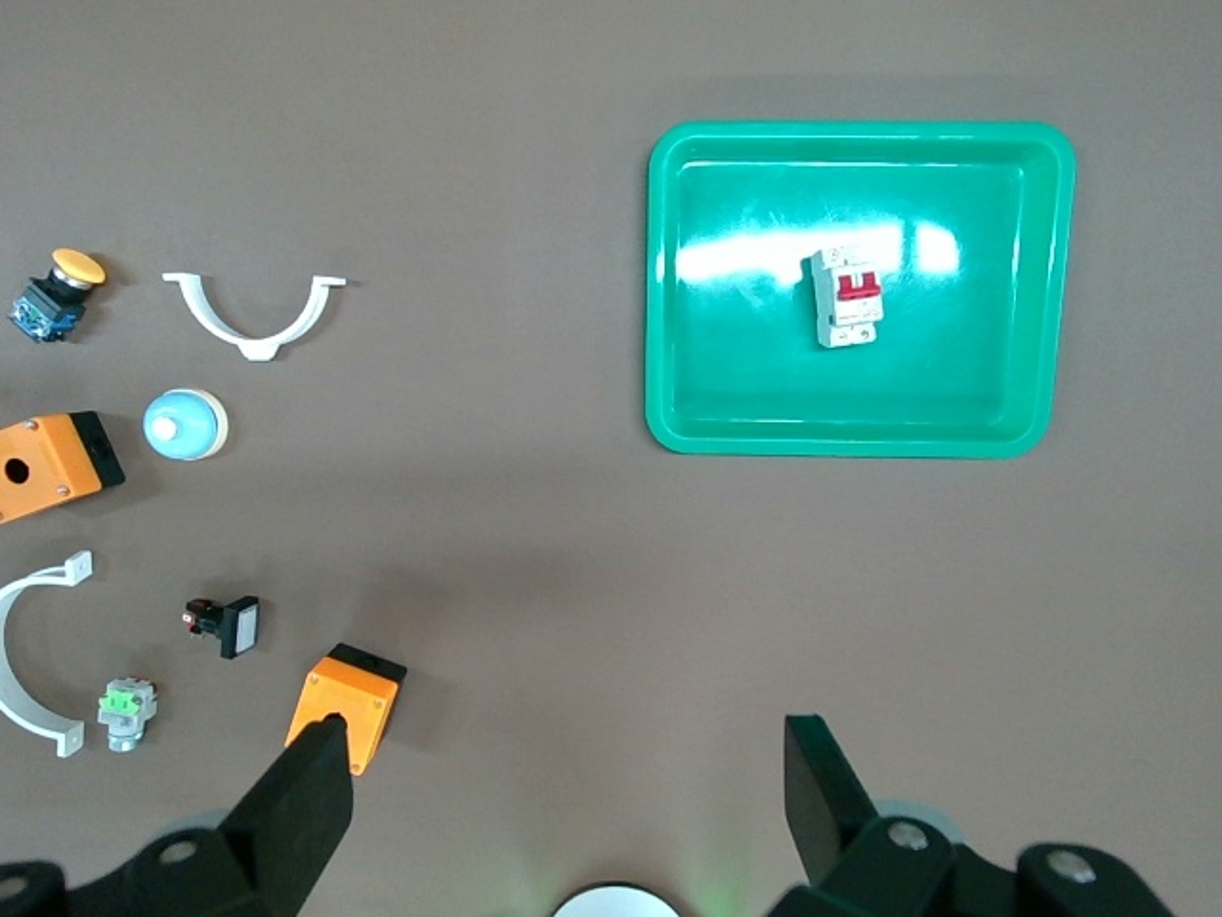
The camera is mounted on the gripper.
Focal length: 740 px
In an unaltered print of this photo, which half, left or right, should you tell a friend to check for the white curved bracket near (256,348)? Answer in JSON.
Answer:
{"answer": "left"}
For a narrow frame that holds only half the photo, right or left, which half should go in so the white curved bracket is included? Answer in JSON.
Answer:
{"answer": "left"}
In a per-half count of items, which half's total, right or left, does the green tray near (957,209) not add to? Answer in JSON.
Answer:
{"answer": "left"}
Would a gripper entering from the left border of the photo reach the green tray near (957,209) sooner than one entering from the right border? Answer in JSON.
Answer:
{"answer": "no"}
